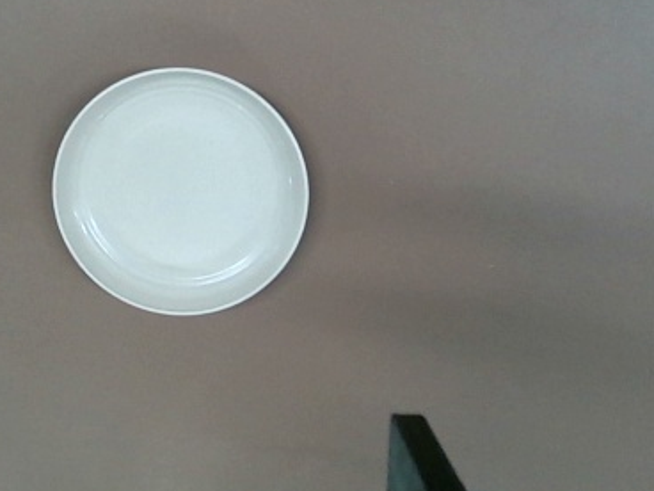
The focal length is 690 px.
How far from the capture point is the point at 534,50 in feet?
1.756

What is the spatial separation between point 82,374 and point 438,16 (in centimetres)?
41.9

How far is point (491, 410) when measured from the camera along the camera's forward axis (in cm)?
63.1

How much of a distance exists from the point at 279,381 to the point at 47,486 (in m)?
0.240

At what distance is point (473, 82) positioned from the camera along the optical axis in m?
0.539

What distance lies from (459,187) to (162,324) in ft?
0.888

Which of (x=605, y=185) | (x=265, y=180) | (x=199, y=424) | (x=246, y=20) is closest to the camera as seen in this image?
(x=246, y=20)

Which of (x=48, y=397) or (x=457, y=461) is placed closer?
(x=48, y=397)

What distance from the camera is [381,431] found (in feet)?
2.068

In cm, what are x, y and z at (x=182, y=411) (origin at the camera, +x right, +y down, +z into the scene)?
(-12.8, 14.6, 61.1)

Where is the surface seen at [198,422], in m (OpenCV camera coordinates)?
(-0.115, 0.156, 0.616)

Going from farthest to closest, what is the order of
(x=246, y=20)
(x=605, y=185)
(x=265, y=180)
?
(x=605, y=185) > (x=265, y=180) > (x=246, y=20)

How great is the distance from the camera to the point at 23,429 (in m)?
0.605

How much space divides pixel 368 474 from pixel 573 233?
27.4 centimetres

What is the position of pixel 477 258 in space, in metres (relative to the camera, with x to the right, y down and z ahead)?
(0.121, 0.010, 0.585)

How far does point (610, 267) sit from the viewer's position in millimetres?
598

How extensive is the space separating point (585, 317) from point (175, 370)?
13.73 inches

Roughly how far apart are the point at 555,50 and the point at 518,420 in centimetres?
31.5

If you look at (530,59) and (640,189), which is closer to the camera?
(530,59)

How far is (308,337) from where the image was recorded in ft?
1.956

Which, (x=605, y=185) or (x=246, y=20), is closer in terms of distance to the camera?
(x=246, y=20)

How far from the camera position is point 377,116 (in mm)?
540

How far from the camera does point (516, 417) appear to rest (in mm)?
635
